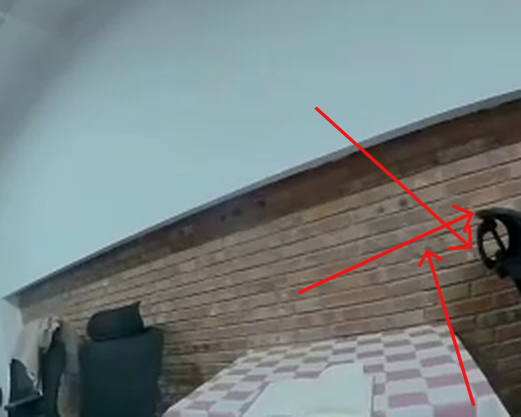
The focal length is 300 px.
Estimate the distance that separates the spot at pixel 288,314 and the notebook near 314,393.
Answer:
approximately 0.6 m
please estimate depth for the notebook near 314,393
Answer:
approximately 0.7 m
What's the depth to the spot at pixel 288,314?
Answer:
approximately 1.2 m
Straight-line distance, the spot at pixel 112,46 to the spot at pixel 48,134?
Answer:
approximately 0.8 m
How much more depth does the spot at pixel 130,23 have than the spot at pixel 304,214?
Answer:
approximately 0.3 m
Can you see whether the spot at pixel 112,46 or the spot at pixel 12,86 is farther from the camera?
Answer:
the spot at pixel 12,86
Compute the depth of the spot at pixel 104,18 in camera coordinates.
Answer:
approximately 1.7 m
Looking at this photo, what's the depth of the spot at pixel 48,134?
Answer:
approximately 1.8 m
